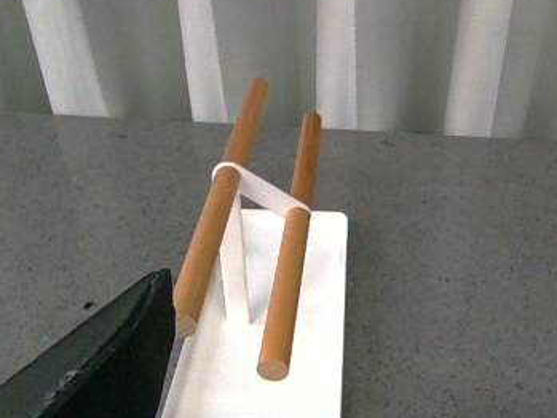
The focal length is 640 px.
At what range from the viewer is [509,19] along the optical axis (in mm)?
594

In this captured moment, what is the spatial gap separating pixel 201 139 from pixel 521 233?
34.4 centimetres

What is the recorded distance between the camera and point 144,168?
64.8cm

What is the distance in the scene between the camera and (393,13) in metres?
0.627

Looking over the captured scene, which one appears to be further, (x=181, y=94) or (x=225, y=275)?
(x=181, y=94)

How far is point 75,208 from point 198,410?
26.0 cm

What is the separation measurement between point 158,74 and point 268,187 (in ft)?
1.332

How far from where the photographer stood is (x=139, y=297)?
9.4 cm

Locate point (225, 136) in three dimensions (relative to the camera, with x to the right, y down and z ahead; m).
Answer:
(-0.055, -0.079, 0.699)

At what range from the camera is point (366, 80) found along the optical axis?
2.180 feet

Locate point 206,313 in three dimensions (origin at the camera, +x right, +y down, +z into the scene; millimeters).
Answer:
(-50, 75, 477)

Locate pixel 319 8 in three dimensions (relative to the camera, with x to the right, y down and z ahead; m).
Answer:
(0.042, -0.204, 0.637)

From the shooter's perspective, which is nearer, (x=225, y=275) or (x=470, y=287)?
(x=225, y=275)

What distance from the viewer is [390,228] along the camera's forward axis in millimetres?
556

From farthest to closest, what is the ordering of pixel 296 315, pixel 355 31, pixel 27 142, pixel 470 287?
pixel 27 142, pixel 355 31, pixel 470 287, pixel 296 315

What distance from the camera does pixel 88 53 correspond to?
69.0 centimetres

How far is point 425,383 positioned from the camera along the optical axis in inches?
16.48

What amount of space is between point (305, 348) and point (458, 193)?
24.0 cm

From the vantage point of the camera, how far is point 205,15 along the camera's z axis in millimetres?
635

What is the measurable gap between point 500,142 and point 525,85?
2.69 inches

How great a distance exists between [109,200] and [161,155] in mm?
84

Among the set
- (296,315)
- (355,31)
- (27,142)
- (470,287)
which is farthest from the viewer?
(27,142)

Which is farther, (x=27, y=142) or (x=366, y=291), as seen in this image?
(x=27, y=142)
